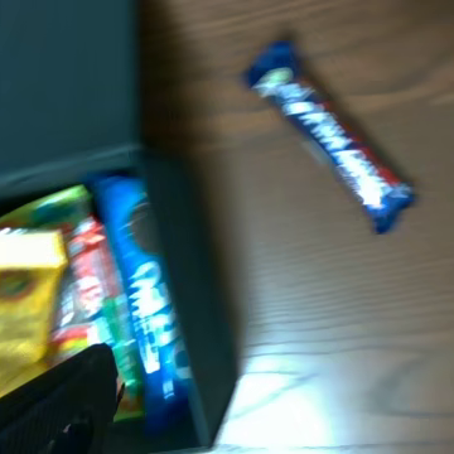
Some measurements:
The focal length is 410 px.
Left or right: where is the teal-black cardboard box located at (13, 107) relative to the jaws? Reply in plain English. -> Pretty sure it's left.
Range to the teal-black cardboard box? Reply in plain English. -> Depth: 242 mm.
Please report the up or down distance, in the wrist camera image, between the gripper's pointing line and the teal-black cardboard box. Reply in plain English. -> Target offset 34 mm up.
